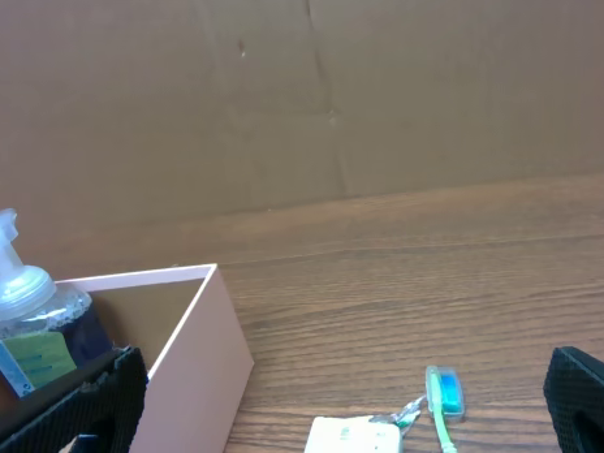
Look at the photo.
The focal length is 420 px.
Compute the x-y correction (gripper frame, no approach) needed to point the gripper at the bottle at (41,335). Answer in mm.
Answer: left by 213 millimetres, down by 128 millimetres
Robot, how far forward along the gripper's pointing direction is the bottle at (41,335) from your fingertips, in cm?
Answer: roughly 16.2 centimetres
